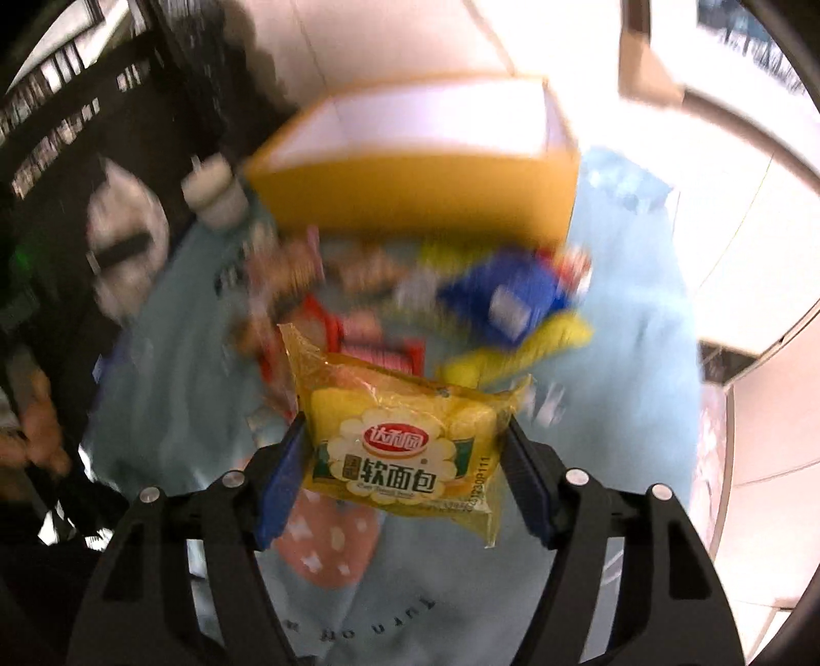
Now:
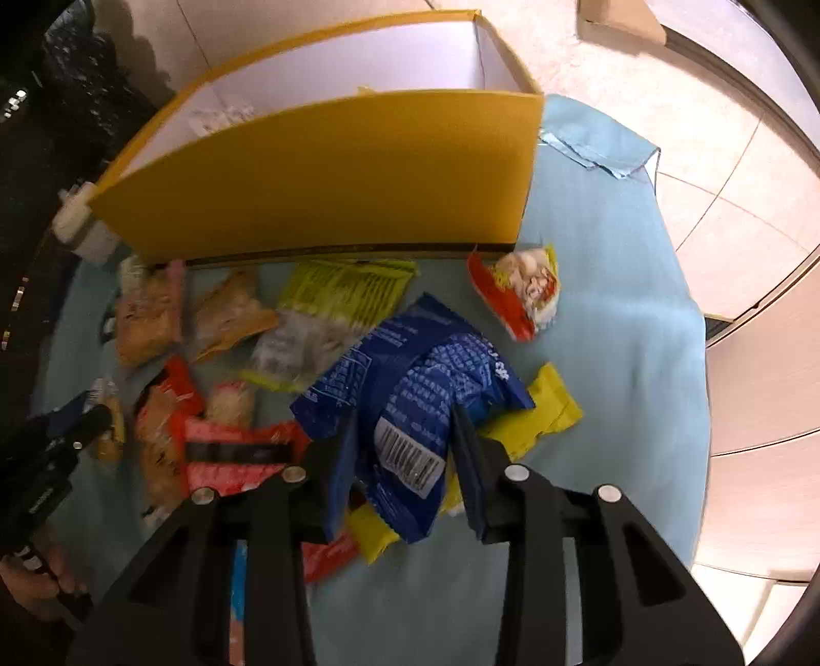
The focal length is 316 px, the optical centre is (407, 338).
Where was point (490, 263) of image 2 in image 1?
[548, 256]
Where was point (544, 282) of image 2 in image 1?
[580, 266]
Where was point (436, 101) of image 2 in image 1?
[526, 157]
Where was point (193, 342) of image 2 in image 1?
[336, 287]
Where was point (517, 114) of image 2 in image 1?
[566, 167]
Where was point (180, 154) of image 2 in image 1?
[371, 156]
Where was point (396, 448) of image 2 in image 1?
[501, 326]
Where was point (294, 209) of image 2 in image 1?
[433, 206]
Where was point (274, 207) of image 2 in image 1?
[420, 203]
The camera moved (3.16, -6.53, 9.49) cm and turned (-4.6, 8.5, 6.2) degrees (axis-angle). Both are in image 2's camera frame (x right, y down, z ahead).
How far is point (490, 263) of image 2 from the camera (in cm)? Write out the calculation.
Same point in image 1: (548, 256)
Lens distortion: too large to triangulate
Depth by eye ≈ 18.1 cm
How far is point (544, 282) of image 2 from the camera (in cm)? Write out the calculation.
Same point in image 1: (580, 266)
Lens distortion: too large to triangulate
Depth by eye ≈ 15.4 cm
